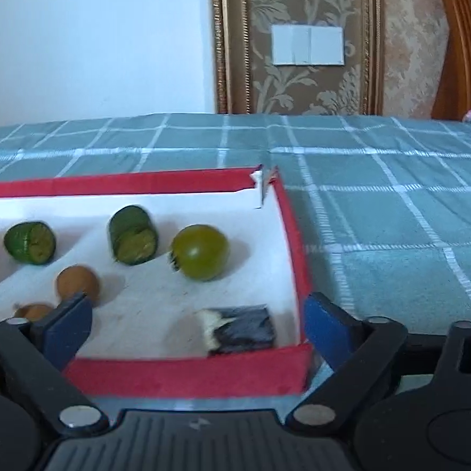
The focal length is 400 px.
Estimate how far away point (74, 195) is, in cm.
32.7
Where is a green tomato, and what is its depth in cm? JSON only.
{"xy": [200, 246], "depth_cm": 23.5}
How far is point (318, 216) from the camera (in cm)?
31.6
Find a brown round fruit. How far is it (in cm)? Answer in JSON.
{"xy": [75, 277], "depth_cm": 22.1}
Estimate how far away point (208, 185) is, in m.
0.322
